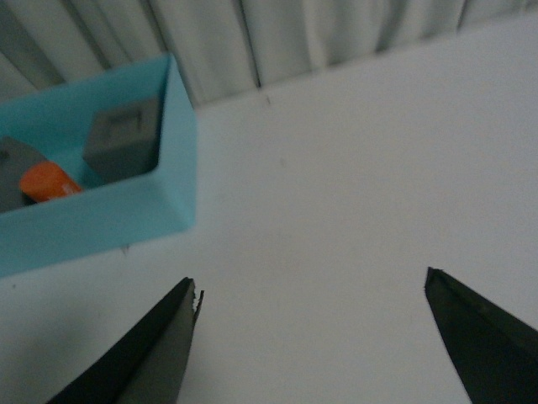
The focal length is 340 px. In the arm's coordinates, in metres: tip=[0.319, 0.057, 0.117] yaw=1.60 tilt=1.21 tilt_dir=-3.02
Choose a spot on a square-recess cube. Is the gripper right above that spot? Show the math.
Square-recess cube: pixel (124, 140)
Spot straight below the gripper: (342, 398)
Offset right in the picture ≈ -0.212 m
Offset up in the picture ≈ 0.256 m
Picture right, in the arm's axes = (cos(yaw), sin(yaw)) = (cos(1.60), sin(1.60)) = (-0.029, 1.000)
Picture up, in the arm's axes = (-sin(yaw), cos(yaw)) = (-1.000, -0.029)
Move = offset right × picture right + offset up × picture up = -0.212 × (-0.029, 1.000) + 0.256 × (-1.000, -0.029) = (-0.250, -0.219) m
Target = tip + move = (0.319, 0.057) + (-0.250, -0.219) = (0.069, -0.162) m
Distance to move = √((-0.250)² + (-0.219)²) = 0.332 m
Lined up (within 0.02 m)? 0.332 ≥ 0.02, so no
